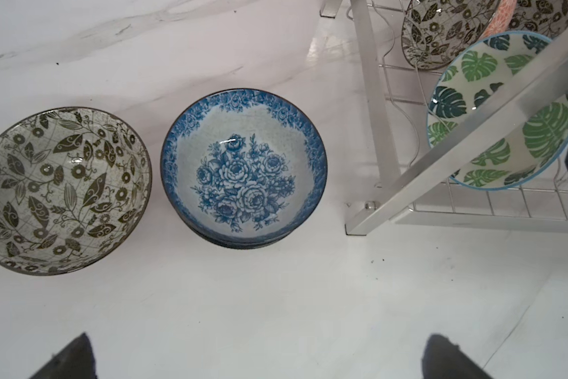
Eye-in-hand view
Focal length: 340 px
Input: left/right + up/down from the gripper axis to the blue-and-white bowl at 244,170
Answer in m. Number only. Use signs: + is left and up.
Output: [0.013, -0.044]
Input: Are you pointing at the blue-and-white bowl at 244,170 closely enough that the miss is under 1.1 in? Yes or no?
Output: No
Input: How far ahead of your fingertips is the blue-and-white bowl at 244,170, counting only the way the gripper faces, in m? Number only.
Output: 0.191
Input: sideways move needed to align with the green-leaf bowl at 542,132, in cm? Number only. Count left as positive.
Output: -21.4
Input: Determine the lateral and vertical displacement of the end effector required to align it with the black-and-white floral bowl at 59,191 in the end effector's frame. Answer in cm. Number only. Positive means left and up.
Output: [16.2, -5.1]
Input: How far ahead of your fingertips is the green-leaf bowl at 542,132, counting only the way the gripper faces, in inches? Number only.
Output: 6.9
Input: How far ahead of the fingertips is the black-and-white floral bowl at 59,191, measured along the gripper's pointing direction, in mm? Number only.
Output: 170
